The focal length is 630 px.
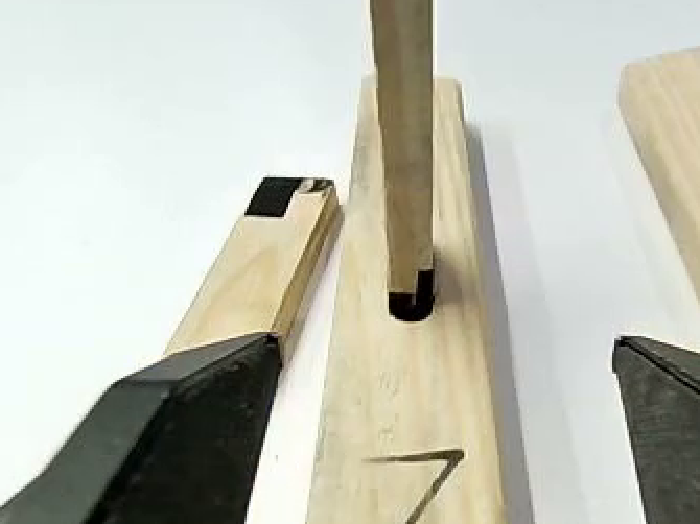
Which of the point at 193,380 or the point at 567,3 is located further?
the point at 567,3

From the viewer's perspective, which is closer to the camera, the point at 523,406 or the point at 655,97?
the point at 523,406

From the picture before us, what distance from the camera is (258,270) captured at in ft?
0.632

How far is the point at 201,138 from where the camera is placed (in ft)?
0.885

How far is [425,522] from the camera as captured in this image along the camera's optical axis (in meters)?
0.115

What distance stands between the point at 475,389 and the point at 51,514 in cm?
9.1

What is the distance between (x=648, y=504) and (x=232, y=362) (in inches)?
2.34

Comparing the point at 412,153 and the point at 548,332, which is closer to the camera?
the point at 412,153

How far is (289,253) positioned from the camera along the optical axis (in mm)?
196

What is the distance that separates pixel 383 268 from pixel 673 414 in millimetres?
102

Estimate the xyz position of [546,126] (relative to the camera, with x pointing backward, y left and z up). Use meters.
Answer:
(-0.239, -0.075, 0.053)

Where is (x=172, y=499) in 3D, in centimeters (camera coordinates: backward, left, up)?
(-6.9, 1.8, -2.5)

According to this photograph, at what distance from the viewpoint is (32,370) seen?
0.629 feet

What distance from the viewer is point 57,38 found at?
365 mm

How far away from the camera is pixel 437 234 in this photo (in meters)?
0.175

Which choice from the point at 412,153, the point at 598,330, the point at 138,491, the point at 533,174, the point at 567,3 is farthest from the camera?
the point at 567,3

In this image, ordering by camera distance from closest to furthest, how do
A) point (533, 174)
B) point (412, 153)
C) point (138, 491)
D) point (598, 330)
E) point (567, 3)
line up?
point (138, 491) < point (412, 153) < point (598, 330) < point (533, 174) < point (567, 3)

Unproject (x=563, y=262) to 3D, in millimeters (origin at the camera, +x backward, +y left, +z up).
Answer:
(-185, -64, 0)

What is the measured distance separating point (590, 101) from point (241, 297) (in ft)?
0.522

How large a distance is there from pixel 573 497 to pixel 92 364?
13.4 centimetres

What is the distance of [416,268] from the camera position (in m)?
0.139

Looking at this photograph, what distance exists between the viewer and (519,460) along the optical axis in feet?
0.460

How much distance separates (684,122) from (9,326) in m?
0.214
